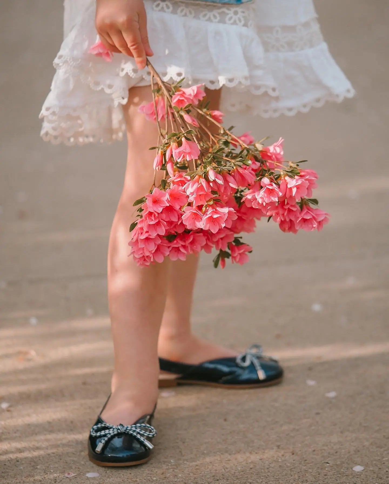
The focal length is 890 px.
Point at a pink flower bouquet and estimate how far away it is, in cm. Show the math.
Pixel: (214, 183)
Edge pixels: (94, 46), (318, 230)
Apparent size = sqrt((318 - 94)**2 + (230 - 46)**2) = 290 px
Actual size ~ 31.1 cm
Distance from the camera = focal length * actual size / apparent size = 890 * 31.1 / 290 = 95.4 cm
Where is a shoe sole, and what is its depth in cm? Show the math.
Pixel: (216, 385)
Edge pixels: (158, 383), (280, 382)
Apparent size = sqrt((280 - 158)**2 + (383 - 382)**2) = 122 px
Actual size ~ 16.5 cm
Distance from the camera = focal length * actual size / apparent size = 890 * 16.5 / 122 = 120.4 cm
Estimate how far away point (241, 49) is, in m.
1.060
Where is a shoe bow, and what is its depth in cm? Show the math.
Pixel: (122, 430)
Edge pixels: (90, 433), (156, 432)
Apparent size = sqrt((156 - 90)**2 + (433 - 432)**2) = 66 px
Actual size ~ 7.6 cm
Distance from the camera = focal length * actual size / apparent size = 890 * 7.6 / 66 = 102.5 cm
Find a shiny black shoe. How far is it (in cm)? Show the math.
Pixel: (226, 371)
Edge pixels: (160, 376), (282, 369)
Apparent size = sqrt((282 - 160)**2 + (376 - 369)**2) = 122 px
Actual size ~ 16.5 cm
Distance from the camera = focal length * actual size / apparent size = 890 * 16.5 / 122 = 120.4 cm
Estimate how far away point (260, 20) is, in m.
1.141
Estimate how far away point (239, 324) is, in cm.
139.4
